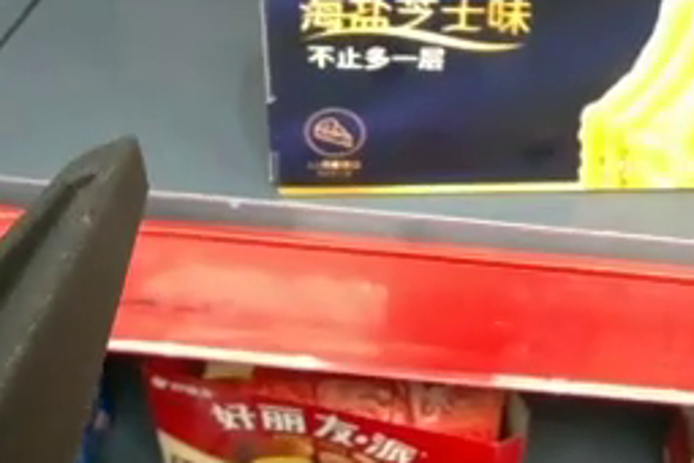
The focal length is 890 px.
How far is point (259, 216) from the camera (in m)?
0.24
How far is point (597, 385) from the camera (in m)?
0.24
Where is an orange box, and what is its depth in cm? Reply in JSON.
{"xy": [287, 431], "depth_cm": 52.1}
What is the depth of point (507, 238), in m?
0.24
